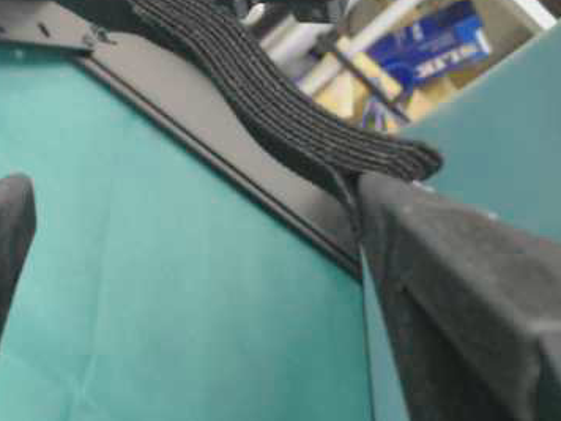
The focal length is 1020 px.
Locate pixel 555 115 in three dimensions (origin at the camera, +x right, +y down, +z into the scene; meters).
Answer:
(0.196, -0.068, 0.744)

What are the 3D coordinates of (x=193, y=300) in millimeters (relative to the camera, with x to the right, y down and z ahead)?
(-51, 53, 598)

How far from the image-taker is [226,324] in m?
0.611

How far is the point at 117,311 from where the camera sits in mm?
538

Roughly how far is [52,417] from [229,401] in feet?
0.438

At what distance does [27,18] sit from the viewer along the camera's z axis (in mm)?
604

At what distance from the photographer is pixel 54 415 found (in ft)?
1.505

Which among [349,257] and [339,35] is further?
[339,35]

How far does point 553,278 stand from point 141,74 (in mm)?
611

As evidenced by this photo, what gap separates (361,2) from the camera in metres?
2.645

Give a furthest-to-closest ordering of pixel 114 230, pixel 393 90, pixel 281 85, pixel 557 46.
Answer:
pixel 393 90 → pixel 557 46 → pixel 114 230 → pixel 281 85

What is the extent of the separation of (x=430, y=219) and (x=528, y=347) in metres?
0.037

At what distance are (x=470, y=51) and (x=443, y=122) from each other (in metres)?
1.621

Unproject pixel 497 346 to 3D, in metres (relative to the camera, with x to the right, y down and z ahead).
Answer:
(0.022, 0.014, 0.108)

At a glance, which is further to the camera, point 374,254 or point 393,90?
point 393,90

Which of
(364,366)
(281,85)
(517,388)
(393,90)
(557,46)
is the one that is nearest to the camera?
(517,388)

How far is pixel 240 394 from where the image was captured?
579 millimetres

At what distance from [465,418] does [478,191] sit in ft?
2.111

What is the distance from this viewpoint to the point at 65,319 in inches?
19.78

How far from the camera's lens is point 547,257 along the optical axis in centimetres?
11.4

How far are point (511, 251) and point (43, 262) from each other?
425 mm

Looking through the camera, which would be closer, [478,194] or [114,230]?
[114,230]

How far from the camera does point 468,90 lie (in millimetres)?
850
